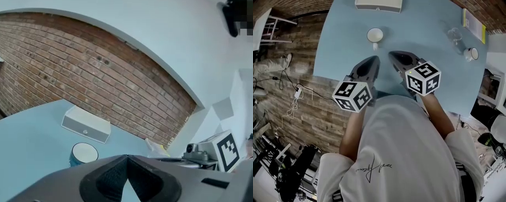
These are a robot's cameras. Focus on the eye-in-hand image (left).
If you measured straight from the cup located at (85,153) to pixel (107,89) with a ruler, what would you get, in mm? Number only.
552
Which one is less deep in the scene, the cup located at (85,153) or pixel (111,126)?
cup located at (85,153)
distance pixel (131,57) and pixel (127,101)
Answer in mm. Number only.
366
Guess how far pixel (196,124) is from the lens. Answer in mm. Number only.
723
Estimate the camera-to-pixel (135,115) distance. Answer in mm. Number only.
744
